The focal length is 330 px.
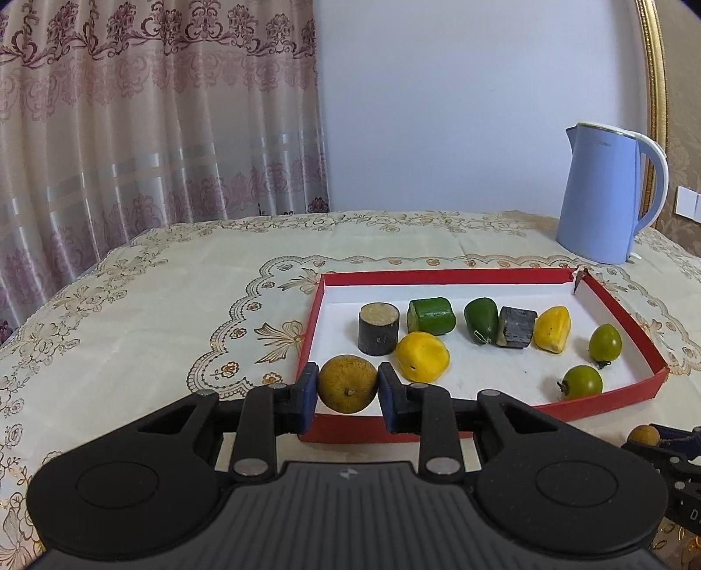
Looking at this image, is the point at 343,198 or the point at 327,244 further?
the point at 343,198

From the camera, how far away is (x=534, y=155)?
1.03 metres

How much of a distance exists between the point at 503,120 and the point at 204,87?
1.04 m

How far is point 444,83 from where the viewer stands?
1020 millimetres

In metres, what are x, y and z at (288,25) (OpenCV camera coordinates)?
(-0.236, -1.052, 0.967)

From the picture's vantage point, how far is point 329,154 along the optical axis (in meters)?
1.33

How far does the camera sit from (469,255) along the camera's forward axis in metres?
0.46

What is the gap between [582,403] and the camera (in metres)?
0.18

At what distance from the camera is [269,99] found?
1.06 metres

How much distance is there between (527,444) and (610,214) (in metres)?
0.55

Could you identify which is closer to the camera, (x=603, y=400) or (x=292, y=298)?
(x=603, y=400)

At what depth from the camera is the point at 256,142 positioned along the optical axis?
1.07m

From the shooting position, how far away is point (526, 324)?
10.20 inches

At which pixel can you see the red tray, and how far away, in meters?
[613, 397], 0.176 meters

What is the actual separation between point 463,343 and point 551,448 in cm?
23.6

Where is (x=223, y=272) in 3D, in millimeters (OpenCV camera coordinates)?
(-182, -27, 452)

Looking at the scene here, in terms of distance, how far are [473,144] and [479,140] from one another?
31 millimetres

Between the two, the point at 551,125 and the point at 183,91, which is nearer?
the point at 183,91
